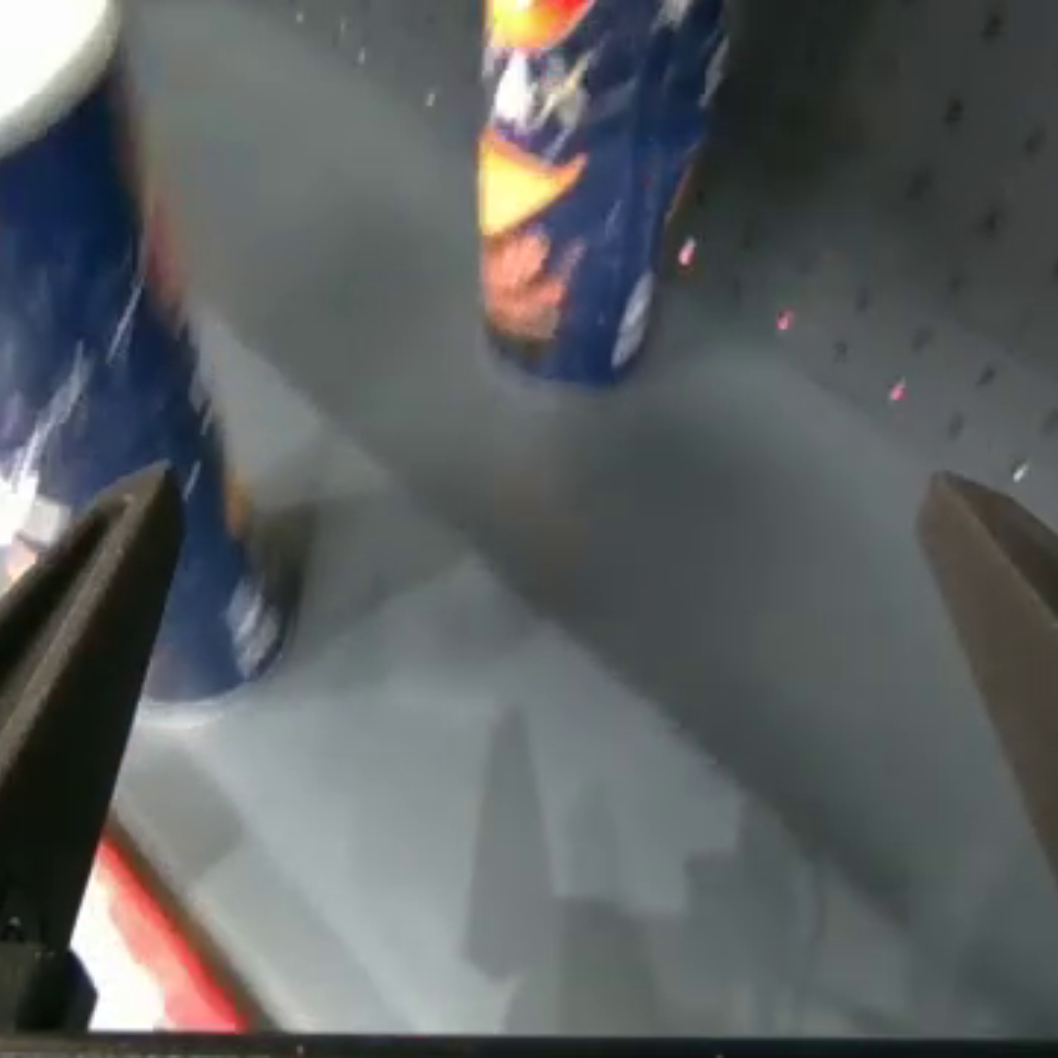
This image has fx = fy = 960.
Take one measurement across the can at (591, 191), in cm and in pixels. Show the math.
Actual size ~ 6.5 cm
Opposite edges: (481, 187), (681, 195)
Apparent size = sqrt((681 - 481)**2 + (195 - 187)**2) = 200 px
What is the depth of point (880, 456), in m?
0.362
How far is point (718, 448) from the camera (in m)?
0.365
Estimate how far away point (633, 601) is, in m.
0.330
